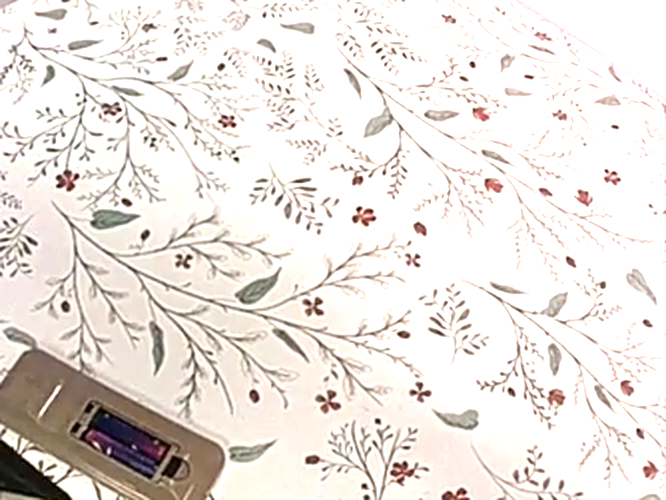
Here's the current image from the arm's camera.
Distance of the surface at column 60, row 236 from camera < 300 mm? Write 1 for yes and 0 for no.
0
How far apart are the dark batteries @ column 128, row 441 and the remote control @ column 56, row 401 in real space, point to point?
45 mm.
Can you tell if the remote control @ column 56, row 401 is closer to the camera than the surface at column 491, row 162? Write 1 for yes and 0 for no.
1
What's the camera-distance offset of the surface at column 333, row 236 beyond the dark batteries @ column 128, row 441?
116 mm.
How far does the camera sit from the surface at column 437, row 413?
385 mm.
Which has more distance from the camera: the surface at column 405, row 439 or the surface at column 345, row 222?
The surface at column 345, row 222.
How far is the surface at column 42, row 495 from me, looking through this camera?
93 mm.
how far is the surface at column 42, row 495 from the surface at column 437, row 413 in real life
315 mm.
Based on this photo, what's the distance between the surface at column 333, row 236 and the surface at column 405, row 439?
143 mm.
